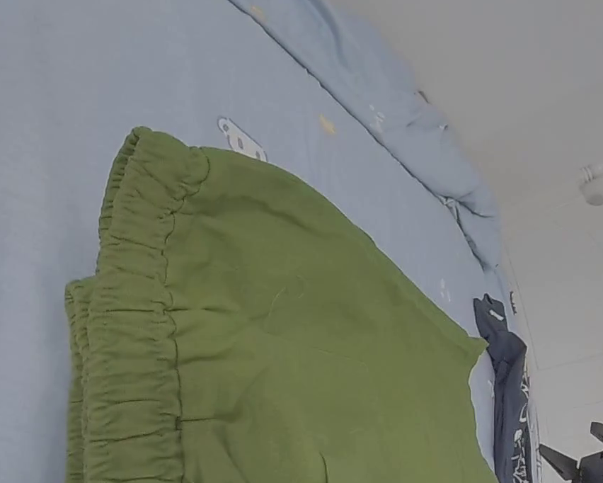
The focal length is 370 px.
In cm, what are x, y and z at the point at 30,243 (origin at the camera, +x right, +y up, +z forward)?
(-11.4, 0.5, 13.1)

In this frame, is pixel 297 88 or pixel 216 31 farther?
pixel 297 88

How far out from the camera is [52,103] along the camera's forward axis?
0.17m

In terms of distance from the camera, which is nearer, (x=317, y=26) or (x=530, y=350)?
(x=317, y=26)

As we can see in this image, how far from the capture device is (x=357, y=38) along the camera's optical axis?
2.099 feet

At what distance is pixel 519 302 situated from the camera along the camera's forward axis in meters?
1.16

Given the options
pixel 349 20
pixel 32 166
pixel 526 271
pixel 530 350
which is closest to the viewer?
pixel 32 166

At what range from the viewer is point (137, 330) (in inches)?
4.41

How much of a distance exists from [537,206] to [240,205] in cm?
147.4

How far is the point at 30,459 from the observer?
0.09 metres

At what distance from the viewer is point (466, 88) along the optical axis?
1620 millimetres

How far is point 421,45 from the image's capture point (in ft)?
4.90

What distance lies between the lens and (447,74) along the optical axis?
157.5 cm

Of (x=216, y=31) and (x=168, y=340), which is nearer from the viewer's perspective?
(x=168, y=340)

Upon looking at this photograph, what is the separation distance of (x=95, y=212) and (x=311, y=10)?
522 millimetres

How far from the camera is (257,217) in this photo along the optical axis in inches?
6.95

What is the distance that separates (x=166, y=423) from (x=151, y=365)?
0.02m

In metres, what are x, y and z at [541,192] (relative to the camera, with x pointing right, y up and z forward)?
(0.913, 0.226, 1.340)

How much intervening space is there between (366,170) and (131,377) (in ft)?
1.46

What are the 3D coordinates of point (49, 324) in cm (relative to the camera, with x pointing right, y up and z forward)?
(-10.1, -2.9, 12.2)

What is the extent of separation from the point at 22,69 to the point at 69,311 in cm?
15.0

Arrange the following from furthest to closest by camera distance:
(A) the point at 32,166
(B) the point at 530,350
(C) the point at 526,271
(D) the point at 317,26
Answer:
1. (C) the point at 526,271
2. (B) the point at 530,350
3. (D) the point at 317,26
4. (A) the point at 32,166

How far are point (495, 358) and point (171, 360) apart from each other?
2.384 ft
